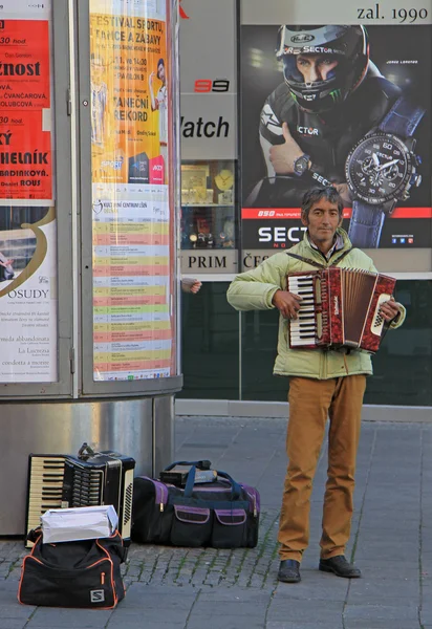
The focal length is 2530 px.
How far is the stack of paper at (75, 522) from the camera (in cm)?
1123.4
